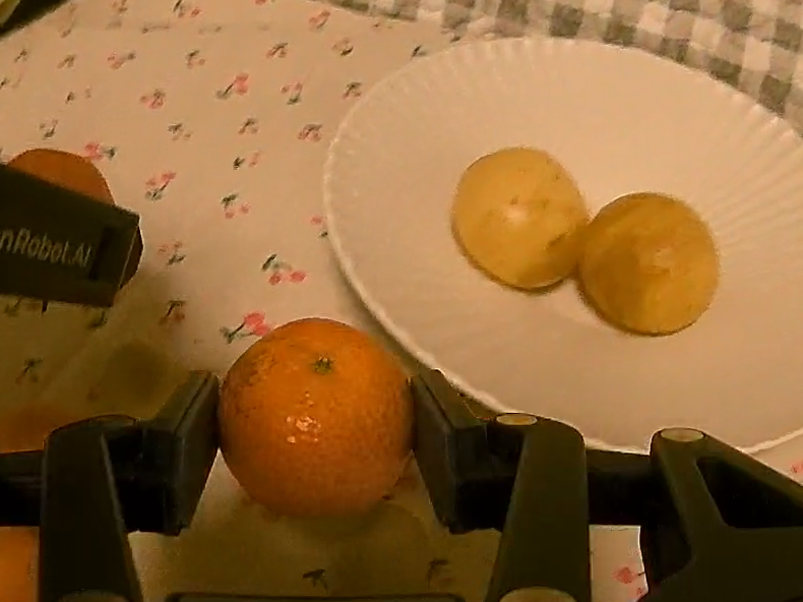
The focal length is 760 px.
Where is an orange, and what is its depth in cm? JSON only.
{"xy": [316, 428], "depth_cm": 11.9}
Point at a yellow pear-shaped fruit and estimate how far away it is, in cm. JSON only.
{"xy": [650, 262], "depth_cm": 22.6}
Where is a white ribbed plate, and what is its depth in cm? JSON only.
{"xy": [785, 341], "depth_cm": 21.7}
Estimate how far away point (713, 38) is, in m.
0.346
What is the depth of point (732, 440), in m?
0.174
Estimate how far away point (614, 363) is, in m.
0.228
